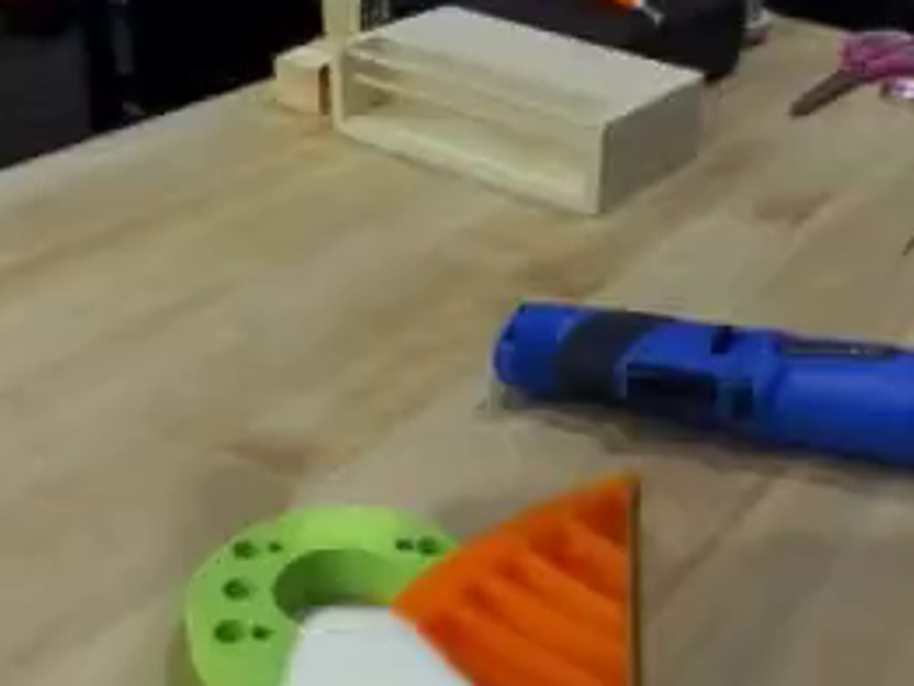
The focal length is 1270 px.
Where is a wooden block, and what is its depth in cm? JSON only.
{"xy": [488, 96], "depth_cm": 69.8}
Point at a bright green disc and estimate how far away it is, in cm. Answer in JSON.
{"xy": [327, 558], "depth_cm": 40.4}
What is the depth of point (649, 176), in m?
0.712
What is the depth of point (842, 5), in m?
1.657
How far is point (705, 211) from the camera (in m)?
0.694
